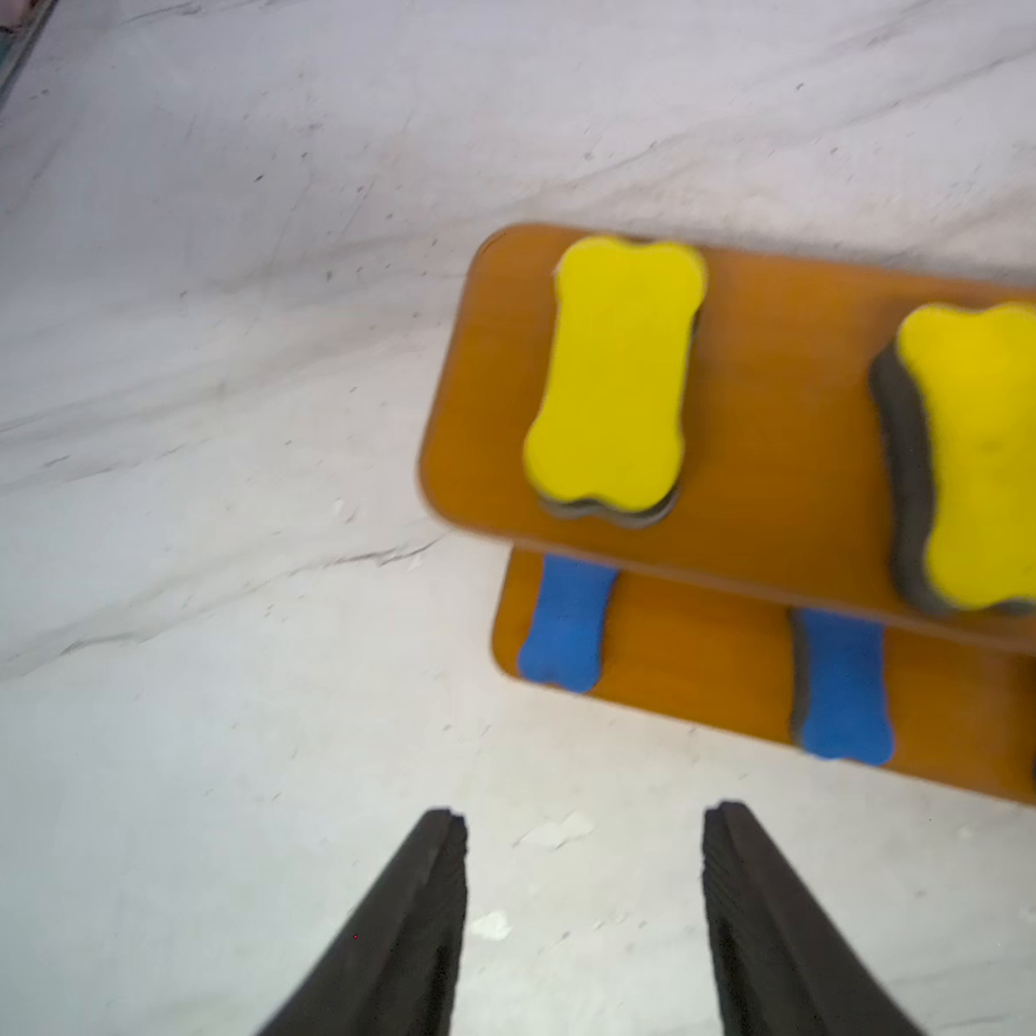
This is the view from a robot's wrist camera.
[request] How wide should I open the fingers to get around the yellow eraser seen at (603, 440)?
[reply] ~36 millimetres
